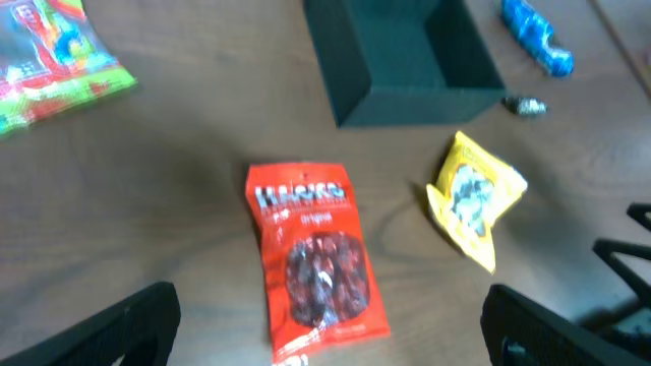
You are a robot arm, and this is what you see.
If the gummy packet seen at 327,308 were turned to face the yellow packet seen at 480,187, would it be facing to the left or right in the photo?

right

After the wrist spins the camera half a turn around its viewing axis, where would the gummy packet seen at 327,308 be relative to the yellow packet seen at 480,187: left or right?

right

